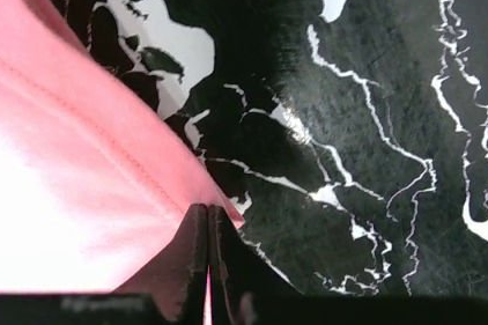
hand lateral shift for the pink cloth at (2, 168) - 7 centimeters to the left.
